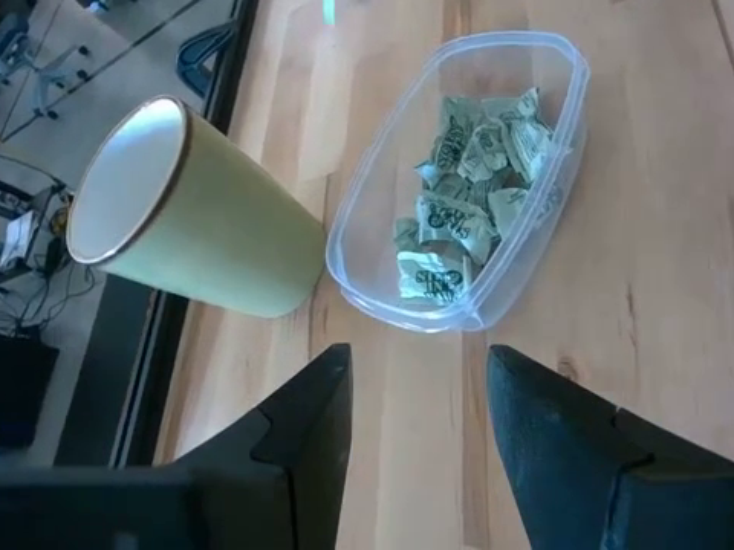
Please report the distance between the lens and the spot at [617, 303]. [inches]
Around 8.0 in.

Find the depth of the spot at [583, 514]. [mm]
Somewhere near 66 mm.

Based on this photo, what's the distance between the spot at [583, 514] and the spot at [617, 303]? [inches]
Roughly 6.2 in.

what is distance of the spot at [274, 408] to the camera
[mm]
Maybe 74 mm.

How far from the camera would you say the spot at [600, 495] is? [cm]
I'd say 6.2 cm.

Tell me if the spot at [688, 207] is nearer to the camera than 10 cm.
No

